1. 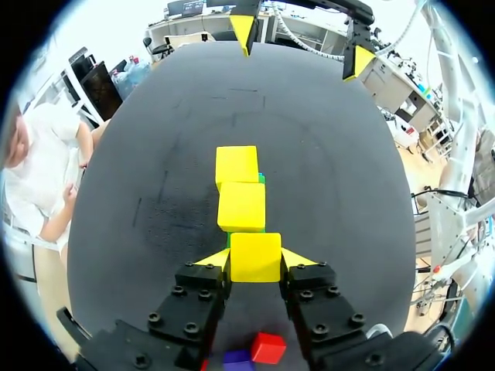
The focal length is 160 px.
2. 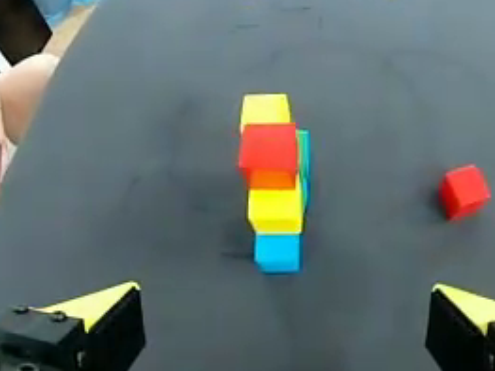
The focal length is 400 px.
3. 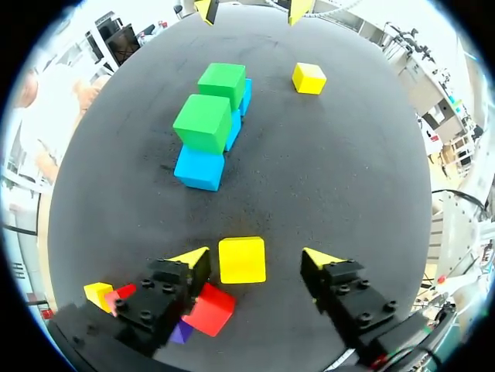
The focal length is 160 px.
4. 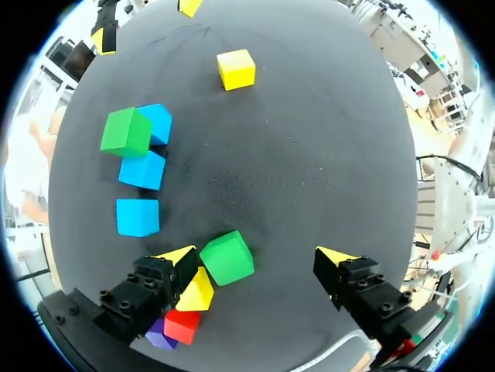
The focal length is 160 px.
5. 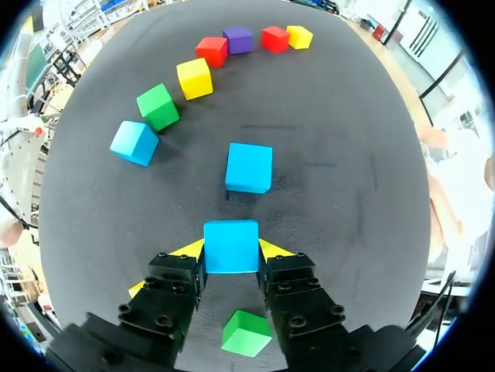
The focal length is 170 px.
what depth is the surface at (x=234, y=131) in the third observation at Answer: 14.1 cm
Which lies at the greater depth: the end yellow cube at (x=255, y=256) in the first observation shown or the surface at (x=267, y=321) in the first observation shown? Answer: the surface at (x=267, y=321) in the first observation shown
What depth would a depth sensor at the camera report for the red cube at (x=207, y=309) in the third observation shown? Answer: 8.7 cm
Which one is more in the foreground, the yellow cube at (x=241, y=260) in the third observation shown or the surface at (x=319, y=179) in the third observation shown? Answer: the yellow cube at (x=241, y=260) in the third observation shown
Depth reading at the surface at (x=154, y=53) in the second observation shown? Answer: 44.9 cm
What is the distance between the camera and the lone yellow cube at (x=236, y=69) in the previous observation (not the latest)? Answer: 11.5 cm
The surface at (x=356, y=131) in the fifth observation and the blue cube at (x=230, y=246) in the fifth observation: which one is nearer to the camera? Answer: the blue cube at (x=230, y=246) in the fifth observation
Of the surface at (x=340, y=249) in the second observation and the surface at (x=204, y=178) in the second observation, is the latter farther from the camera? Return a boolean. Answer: true
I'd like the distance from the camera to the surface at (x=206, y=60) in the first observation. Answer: 33.4 cm
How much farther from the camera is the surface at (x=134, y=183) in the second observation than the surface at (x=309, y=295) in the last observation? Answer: 31.3 cm
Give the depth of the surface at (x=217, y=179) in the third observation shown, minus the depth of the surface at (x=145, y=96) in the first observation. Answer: -13.3 cm
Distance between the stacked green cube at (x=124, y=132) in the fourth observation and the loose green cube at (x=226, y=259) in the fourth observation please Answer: 11.2 cm
